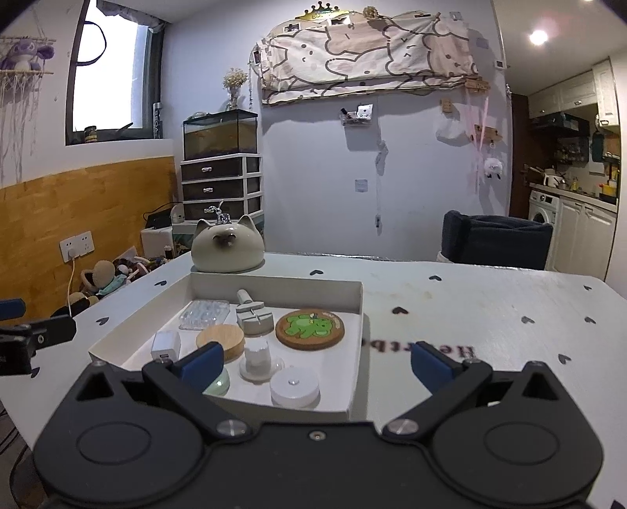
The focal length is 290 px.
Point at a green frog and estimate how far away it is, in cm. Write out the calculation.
Position in the image: (310, 327)
Edges: (275, 330), (344, 330)
Span in the image = 344 - 275 = 69 px
True span ≈ 9.8 cm
Distance = focal length · true span / span in the image = 290 · 9.8 / 69 = 41.2 cm
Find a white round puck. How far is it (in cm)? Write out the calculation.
Position in the image: (295, 387)
Edges: (270, 388), (319, 386)
Span in the image = √((319 - 270)² + (388 - 386)²) = 49 px
True span ≈ 5.1 cm
Distance = focal length · true span / span in the image = 290 · 5.1 / 49 = 30.2 cm
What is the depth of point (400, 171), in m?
1.172
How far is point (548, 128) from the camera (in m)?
2.080
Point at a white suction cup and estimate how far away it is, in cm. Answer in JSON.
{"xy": [259, 362], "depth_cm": 31.8}
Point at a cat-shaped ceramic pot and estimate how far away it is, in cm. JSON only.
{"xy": [226, 247], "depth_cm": 62.0}
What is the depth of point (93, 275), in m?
0.859
